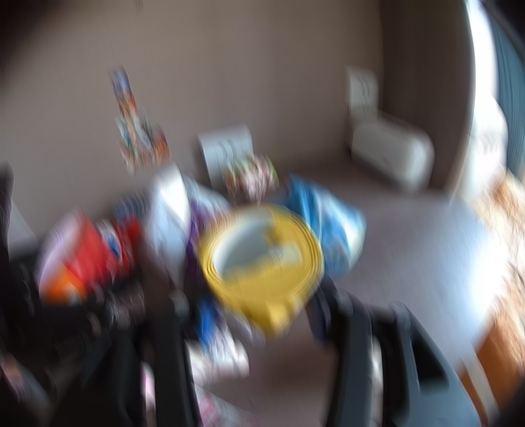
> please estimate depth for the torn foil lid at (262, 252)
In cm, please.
9.7 centimeters
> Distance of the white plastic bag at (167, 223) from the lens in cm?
18.0 centimeters
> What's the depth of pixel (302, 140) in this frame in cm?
36.9 centimeters
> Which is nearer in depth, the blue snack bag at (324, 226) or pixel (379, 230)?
the blue snack bag at (324, 226)
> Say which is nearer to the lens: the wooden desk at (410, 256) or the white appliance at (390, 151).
the wooden desk
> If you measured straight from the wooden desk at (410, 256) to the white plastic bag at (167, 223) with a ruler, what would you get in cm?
27.8 centimeters
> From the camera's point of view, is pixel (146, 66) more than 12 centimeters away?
yes
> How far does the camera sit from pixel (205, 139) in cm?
31.1 centimeters
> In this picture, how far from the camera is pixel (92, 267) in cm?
10.4 centimeters
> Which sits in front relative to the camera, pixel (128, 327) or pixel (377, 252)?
pixel (128, 327)
